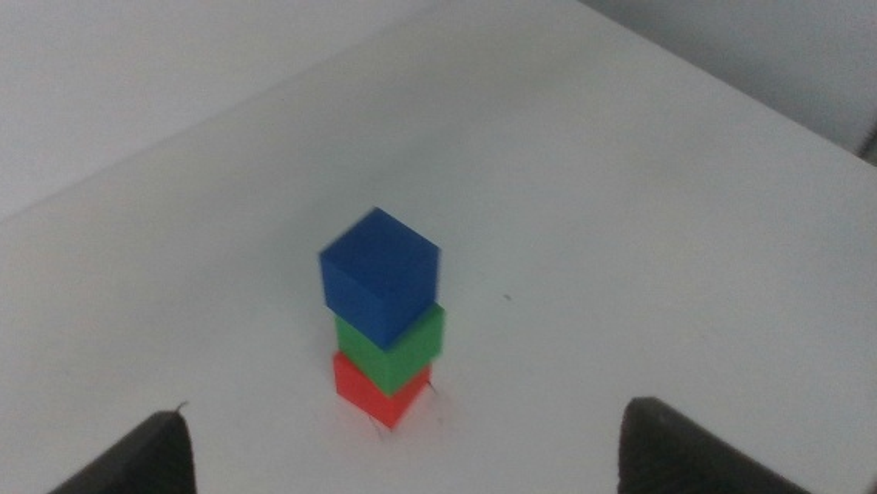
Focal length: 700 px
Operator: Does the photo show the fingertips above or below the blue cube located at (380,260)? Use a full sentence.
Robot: In the photo, the fingertips are below the blue cube located at (380,260).
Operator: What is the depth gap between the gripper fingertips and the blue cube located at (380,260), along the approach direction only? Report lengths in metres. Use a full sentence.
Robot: Counting only the direction the gripper points, the blue cube located at (380,260) is ahead of the jaw tips by 0.272 metres.
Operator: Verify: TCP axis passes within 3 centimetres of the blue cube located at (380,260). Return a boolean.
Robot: False
